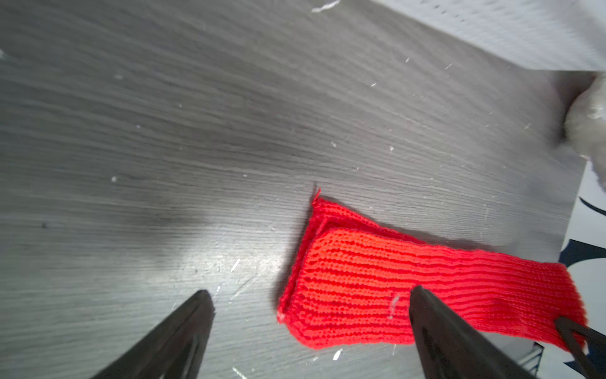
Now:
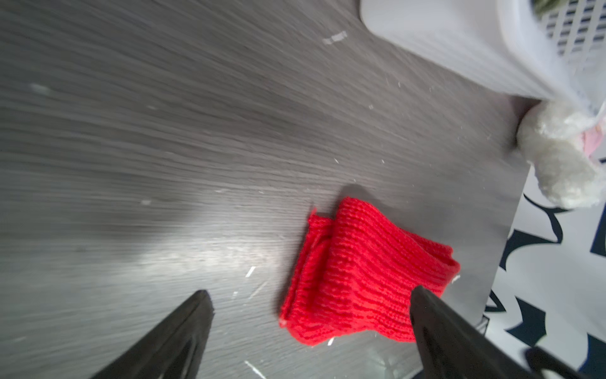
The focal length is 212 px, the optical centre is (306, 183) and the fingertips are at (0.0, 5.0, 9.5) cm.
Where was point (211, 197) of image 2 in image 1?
[186, 177]
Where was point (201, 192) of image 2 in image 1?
[173, 171]
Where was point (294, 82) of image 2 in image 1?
[279, 55]
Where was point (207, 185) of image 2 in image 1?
[182, 164]
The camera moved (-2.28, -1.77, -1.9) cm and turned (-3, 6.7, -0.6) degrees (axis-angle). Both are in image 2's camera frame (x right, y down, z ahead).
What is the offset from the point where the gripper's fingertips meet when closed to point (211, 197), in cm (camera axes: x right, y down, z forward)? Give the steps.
In image 1: (186, 177)
Lens distortion: small
Without the rotation = (186, 177) rotated by (3, -6.7, 0.6) degrees = (150, 163)
Shift in x = 150 - 211 = -61 px
Pixels from centre = 150 - 306 = -156 px
Depth = (focal length × move right - pixels from centre × move ahead) / shift = (212 × (-2.28) - (-156) × (-1.9)) / (-61) = (-483.36 - 296.4) / (-61) = -779.76 / (-61) = 12.8 cm
Right of the camera = (x - centre x) × depth / focal length = (211 - 306) × 12.8 / 212 = -5.7 cm
Down from the camera = (y - centre y) × depth / focal length = (197 - 183) × 12.8 / 212 = 0.8 cm
Offset = (right, down, depth) - fingertips = (-5.7, 0.8, 12.8) - (0.0, 5.0, 9.5) = (-5.7, -4.2, 3.3) cm
Between the fingers? no
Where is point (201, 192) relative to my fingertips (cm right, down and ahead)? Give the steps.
In image 1: (173, 171)
Lens distortion: small
Without the rotation = (173, 171) rotated by (3, -6.7, 0.6) degrees = (135, 157)
Shift in x = 135 - 201 = -66 px
Pixels from centre = 135 - 306 = -171 px
Depth = (focal length × move right - pixels from centre × move ahead) / shift = (212 × (-2.28) - (-171) × (-1.9)) / (-66) = (-483.36 - 324.9) / (-66) = -808.26 / (-66) = 12.2 cm
Right of the camera = (x - centre x) × depth / focal length = (201 - 306) × 12.2 / 212 = -6.0 cm
Down from the camera = (y - centre y) × depth / focal length = (192 - 183) × 12.2 / 212 = 0.5 cm
Offset = (right, down, depth) - fingertips = (-6.0, 0.5, 12.2) - (0.0, 5.0, 9.5) = (-6.0, -4.5, 2.7) cm
Between the fingers? no
